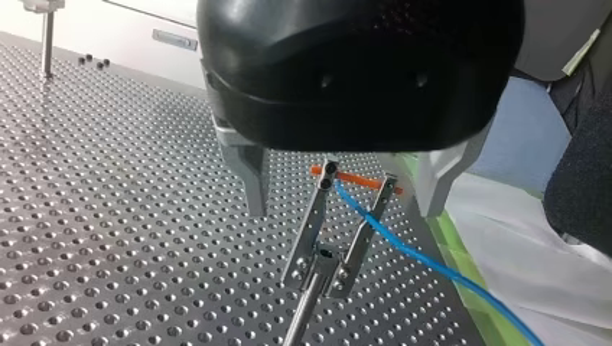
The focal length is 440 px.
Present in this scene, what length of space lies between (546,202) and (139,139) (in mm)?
711

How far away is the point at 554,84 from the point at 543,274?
891 millimetres

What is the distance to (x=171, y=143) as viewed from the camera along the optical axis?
547 mm

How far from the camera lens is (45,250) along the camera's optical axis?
0.318m

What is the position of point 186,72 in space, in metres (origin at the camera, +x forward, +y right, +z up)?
(1.109, -0.313, 0.287)

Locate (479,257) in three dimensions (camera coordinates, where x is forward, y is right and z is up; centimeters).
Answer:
(53.4, 20.5, -8.6)

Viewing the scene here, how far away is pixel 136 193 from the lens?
42.1 cm

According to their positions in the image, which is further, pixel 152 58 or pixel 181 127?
pixel 152 58

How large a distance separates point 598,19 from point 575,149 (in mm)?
574

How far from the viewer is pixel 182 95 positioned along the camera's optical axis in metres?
0.725

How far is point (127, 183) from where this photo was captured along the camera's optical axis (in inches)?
17.02

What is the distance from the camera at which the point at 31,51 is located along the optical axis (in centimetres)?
69.1

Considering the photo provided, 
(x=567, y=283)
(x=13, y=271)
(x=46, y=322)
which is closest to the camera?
(x=46, y=322)

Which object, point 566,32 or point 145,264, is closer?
point 145,264

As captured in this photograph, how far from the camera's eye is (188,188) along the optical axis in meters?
0.461

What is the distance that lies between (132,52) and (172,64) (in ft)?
0.338

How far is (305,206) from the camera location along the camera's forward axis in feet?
1.660

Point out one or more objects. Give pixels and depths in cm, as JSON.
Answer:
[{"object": "forked clip", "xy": [311, 219], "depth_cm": 18.1}]
